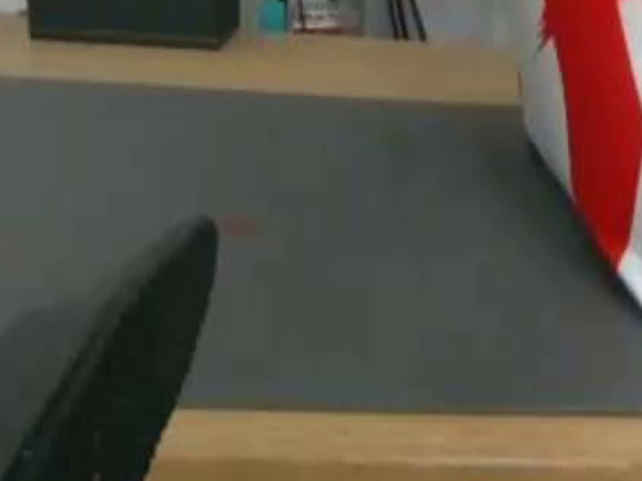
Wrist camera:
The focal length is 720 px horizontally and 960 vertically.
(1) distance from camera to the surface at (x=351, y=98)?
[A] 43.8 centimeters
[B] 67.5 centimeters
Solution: [B]
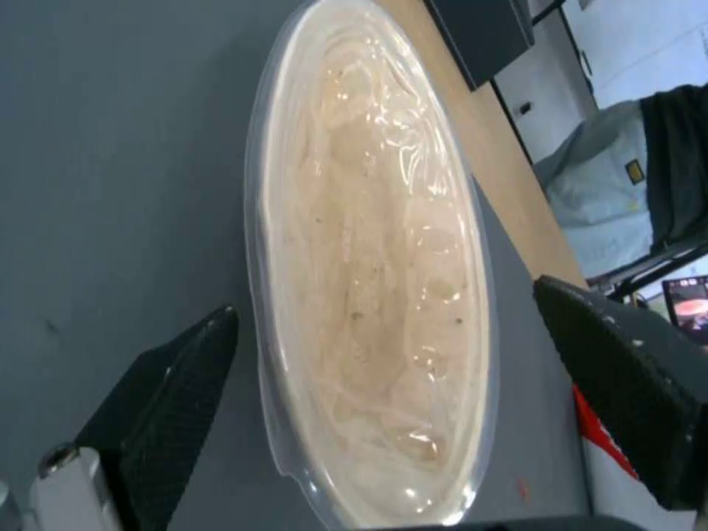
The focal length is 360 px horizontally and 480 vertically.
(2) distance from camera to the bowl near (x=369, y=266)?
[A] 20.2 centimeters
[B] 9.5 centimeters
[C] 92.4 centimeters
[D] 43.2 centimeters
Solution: [A]
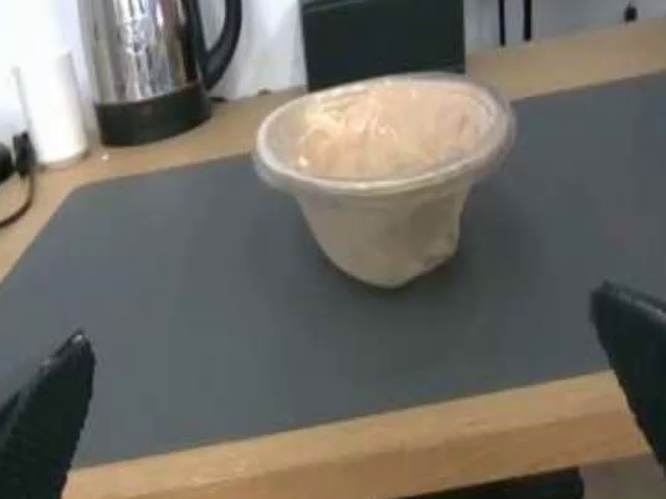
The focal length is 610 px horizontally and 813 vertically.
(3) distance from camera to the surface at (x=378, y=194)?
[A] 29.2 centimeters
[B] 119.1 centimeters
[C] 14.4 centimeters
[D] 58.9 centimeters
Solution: [A]
